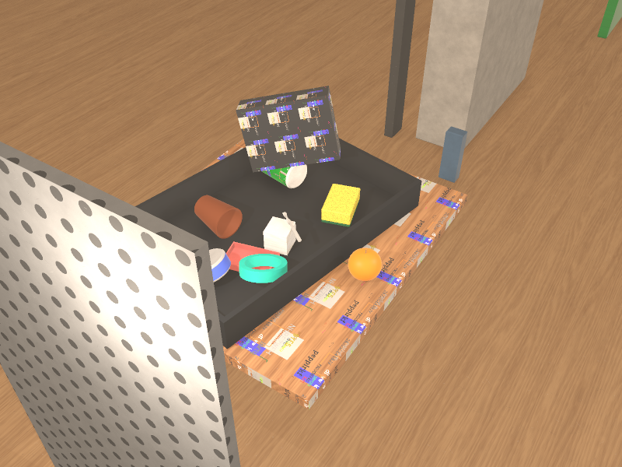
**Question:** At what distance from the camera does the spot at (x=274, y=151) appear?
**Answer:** 4.9 feet.

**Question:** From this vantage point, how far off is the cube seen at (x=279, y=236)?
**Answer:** 4.5 feet.

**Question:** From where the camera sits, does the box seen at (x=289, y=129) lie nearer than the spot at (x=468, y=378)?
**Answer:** Yes.

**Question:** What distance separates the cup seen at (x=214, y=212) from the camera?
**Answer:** 4.6 feet.

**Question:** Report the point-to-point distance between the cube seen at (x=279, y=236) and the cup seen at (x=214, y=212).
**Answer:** 0.5 feet.

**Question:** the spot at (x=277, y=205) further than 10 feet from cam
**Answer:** No.

